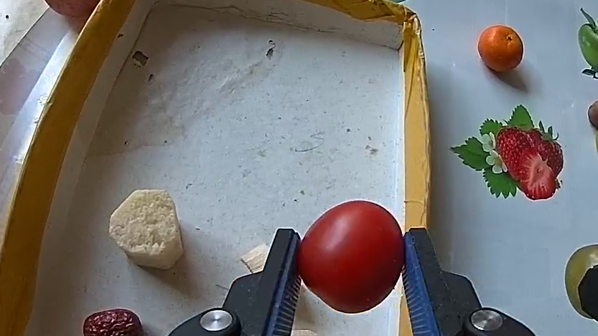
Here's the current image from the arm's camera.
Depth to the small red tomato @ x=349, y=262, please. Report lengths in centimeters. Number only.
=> 10.8
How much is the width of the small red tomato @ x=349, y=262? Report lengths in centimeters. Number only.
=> 3.1
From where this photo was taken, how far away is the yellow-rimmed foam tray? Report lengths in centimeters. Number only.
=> 25.2
